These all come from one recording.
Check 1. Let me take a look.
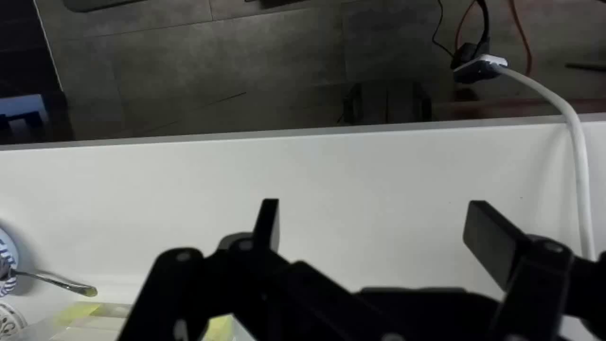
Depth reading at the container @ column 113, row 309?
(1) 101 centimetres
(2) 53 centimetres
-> 2
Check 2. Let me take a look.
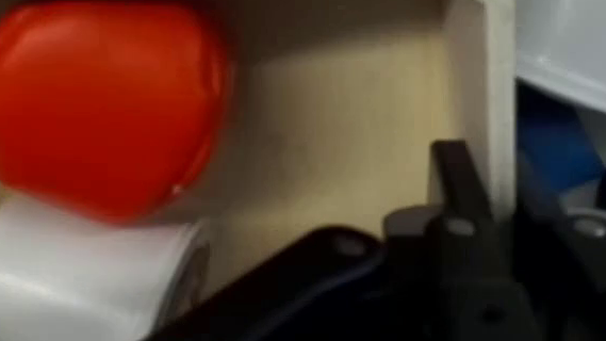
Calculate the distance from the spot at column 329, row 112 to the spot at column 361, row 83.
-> 1 centimetre
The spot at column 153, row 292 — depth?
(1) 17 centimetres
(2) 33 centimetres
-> 1
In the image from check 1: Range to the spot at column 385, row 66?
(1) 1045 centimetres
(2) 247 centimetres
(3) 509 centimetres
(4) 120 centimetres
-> 4
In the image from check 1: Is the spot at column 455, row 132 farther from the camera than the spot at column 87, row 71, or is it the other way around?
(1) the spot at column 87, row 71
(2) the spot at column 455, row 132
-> 1
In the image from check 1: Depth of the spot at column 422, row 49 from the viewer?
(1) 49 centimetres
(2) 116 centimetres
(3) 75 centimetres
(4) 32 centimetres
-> 2
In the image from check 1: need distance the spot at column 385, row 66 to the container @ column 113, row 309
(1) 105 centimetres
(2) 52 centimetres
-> 1
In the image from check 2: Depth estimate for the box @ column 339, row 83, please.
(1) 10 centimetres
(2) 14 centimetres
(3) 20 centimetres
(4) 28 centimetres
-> 3
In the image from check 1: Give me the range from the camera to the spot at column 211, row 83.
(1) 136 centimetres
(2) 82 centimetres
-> 1
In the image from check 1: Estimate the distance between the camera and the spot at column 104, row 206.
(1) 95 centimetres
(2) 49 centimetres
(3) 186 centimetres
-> 2
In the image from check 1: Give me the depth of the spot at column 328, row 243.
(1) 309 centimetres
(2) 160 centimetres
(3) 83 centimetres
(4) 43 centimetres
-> 4
